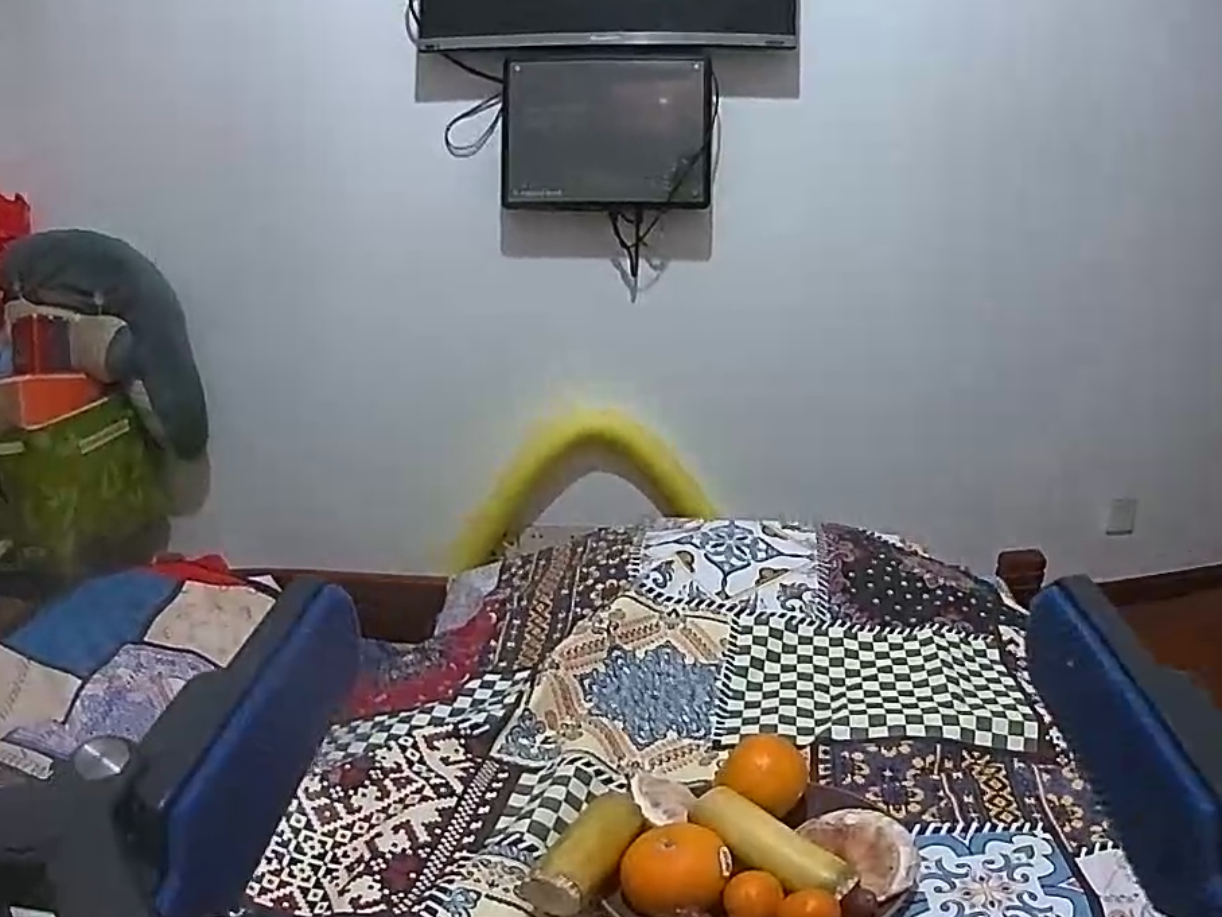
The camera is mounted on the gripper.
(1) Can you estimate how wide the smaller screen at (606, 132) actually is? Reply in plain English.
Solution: 0.40 m or so.
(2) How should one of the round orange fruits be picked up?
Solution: It should be grasped gently around its sides, with only enough force to keep it from slipping or bruising.
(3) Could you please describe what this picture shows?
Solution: The picture shows a room in which fruit and pale yellow cylindrical pieces rest on a patterned patchwork cloth between two blue-sided panels, with dark screen-like panels mounted on a white wall, a curved yellow object beyond the cloth, and a pile of belongings at the left.
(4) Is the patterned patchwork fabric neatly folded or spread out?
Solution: The patchwork fabric is spread out.
